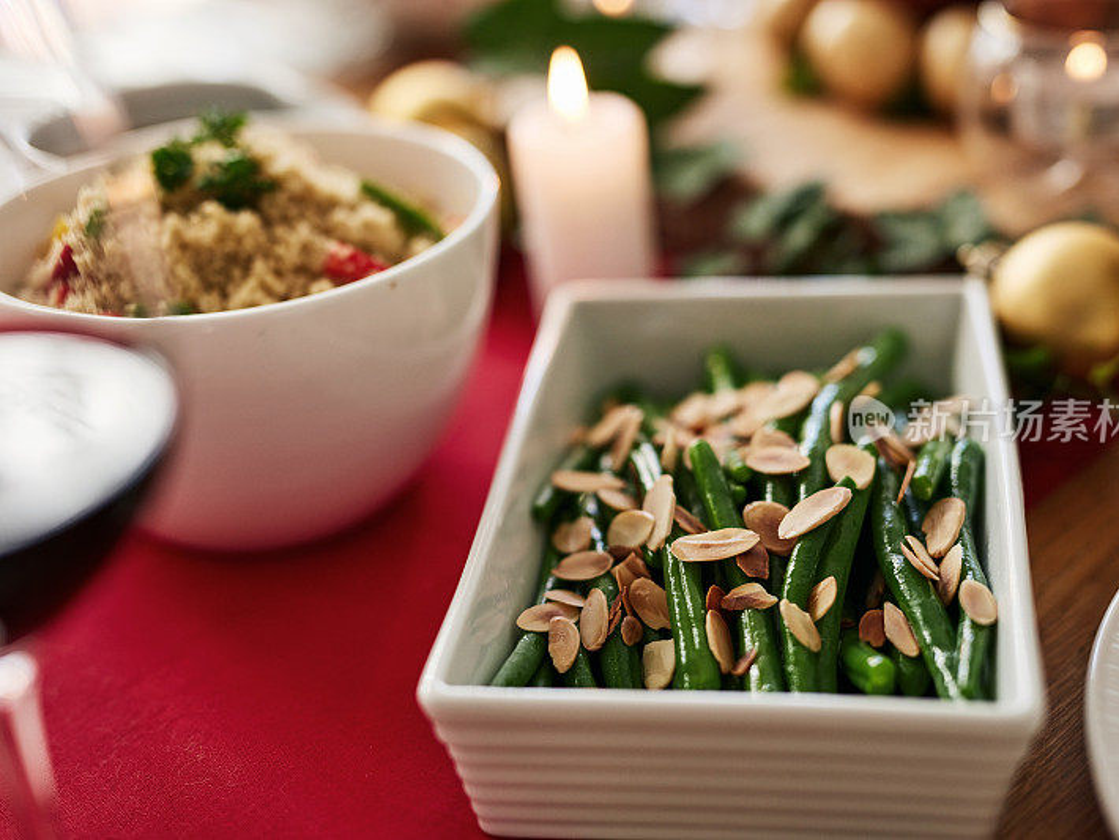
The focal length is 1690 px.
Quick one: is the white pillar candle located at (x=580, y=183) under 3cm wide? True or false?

false

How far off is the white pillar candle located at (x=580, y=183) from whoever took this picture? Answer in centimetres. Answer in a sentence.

Seen from the camera, the white pillar candle located at (x=580, y=183) lies at a depth of 70cm.

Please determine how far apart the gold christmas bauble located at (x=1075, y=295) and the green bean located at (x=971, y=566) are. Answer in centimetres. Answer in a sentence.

Taking depth into account, the gold christmas bauble located at (x=1075, y=295) and the green bean located at (x=971, y=566) are 15cm apart.

